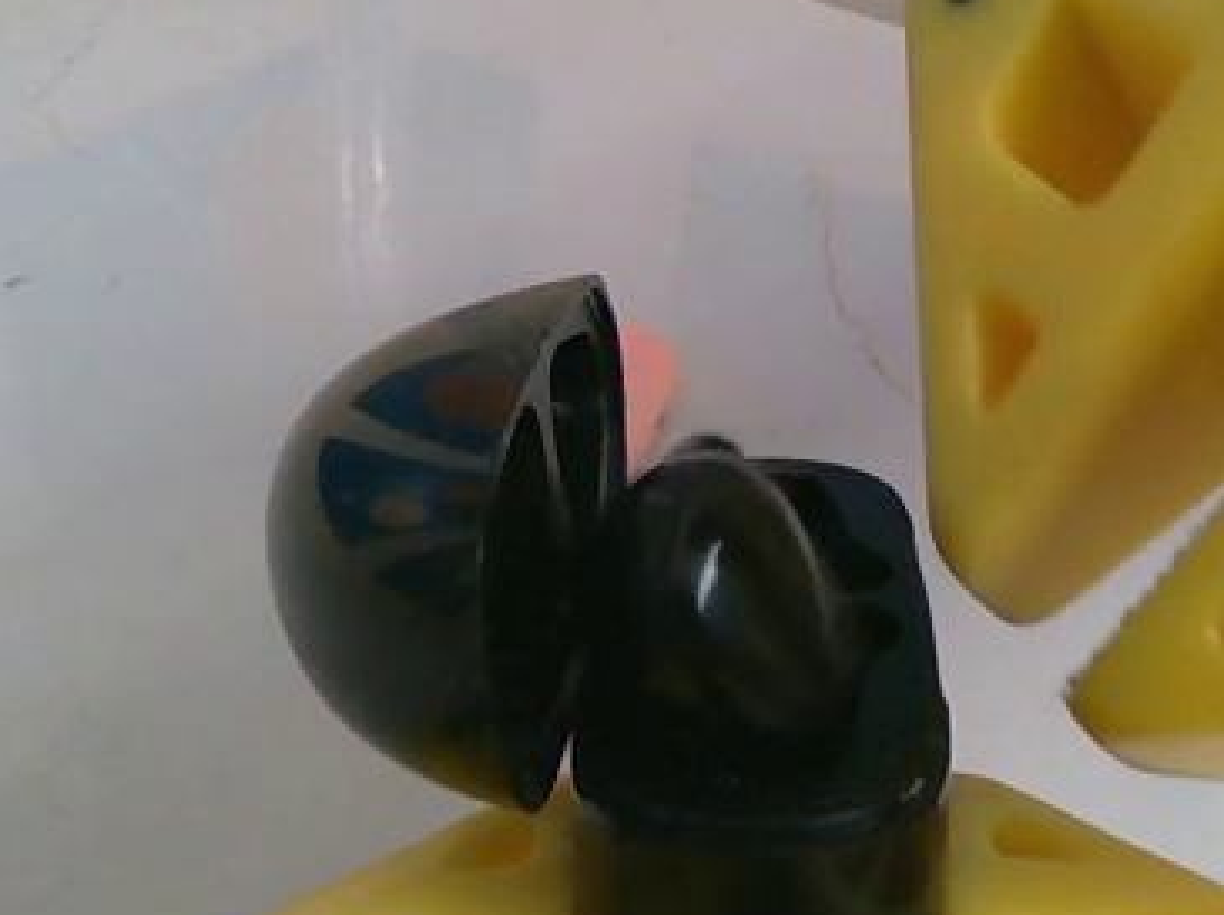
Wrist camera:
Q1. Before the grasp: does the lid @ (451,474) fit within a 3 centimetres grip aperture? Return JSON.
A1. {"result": true}

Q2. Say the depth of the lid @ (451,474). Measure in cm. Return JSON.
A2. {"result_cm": 6.6}

